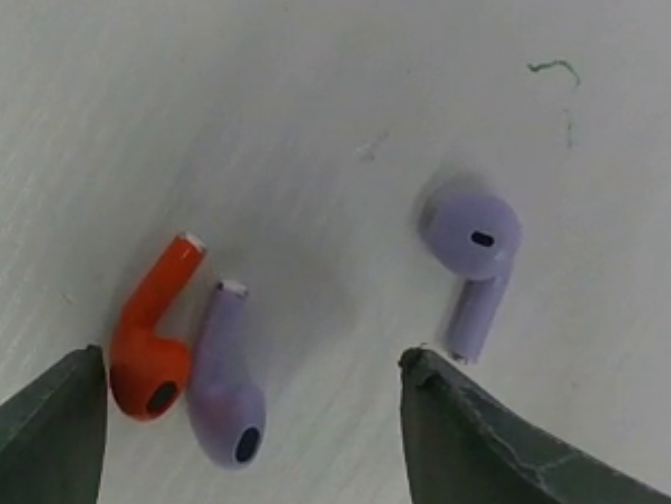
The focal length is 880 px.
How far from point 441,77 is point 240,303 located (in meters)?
0.054

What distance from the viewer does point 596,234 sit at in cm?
17.5

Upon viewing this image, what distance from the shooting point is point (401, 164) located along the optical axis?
0.526 feet

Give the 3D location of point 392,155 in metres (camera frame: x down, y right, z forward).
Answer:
(-0.017, 0.010, 0.160)

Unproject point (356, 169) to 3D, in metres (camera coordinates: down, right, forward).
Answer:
(-0.015, 0.004, 0.158)

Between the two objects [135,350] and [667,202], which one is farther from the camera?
[667,202]

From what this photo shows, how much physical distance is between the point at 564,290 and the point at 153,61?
9.0 centimetres

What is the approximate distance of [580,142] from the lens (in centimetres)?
17.0

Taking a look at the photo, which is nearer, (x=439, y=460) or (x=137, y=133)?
(x=439, y=460)

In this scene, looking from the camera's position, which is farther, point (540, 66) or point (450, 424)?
point (540, 66)

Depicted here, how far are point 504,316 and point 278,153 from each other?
5.6cm

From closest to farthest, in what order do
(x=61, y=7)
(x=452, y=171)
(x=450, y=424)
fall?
(x=450, y=424)
(x=61, y=7)
(x=452, y=171)

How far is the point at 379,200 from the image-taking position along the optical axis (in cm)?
16.1

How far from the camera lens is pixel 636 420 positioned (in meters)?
0.187

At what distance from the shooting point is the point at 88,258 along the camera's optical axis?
148 mm

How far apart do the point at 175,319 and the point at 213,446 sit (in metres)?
0.023

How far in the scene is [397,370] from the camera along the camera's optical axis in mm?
169

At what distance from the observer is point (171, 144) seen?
0.485ft

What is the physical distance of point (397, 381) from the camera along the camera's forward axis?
0.169m

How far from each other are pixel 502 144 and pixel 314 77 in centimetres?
3.8

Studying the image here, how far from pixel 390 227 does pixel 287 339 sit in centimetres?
2.8

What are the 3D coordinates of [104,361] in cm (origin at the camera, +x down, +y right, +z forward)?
(1.9, -4.1, 15.2)

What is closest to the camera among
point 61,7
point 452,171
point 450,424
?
point 450,424
